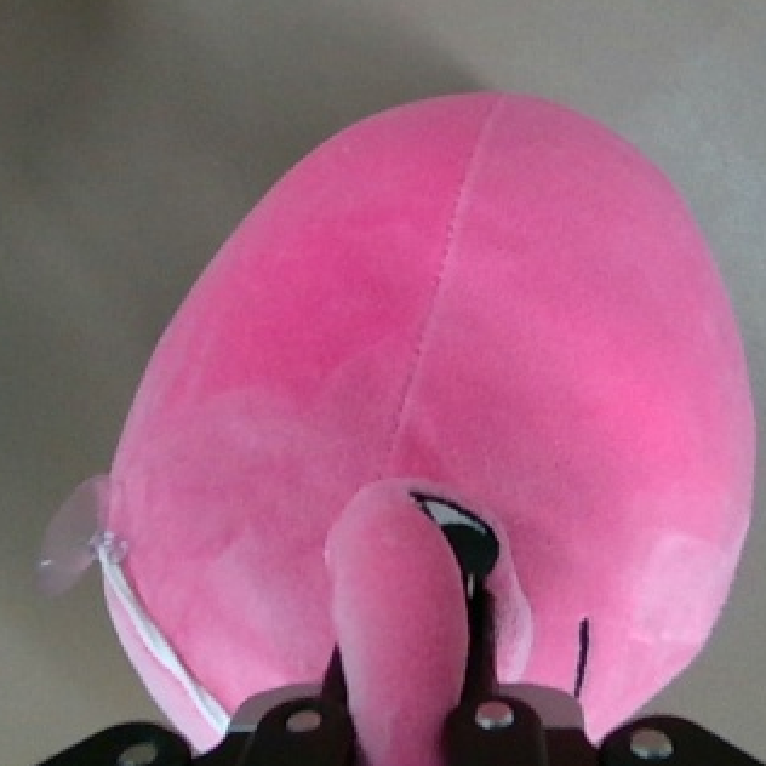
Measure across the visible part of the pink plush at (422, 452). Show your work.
Actual size ≈ 13.5 cm
Opposite edges: (221, 251), (658, 688)
Size in the image = sqrt((658 - 221)^2 + (688 - 251)^2) = 618 px
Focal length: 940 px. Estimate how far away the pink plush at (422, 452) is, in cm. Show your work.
Depth = focal length * actual size / size in the image = 940 * 13.5 / 618 = 20.5 cm
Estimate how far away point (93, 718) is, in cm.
44.6
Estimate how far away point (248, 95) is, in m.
0.39
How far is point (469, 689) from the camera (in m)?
0.13
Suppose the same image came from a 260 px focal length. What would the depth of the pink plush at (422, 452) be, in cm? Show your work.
Depth = focal length * actual size / size in the image = 260 * 13.5 / 618 = 5.7 cm
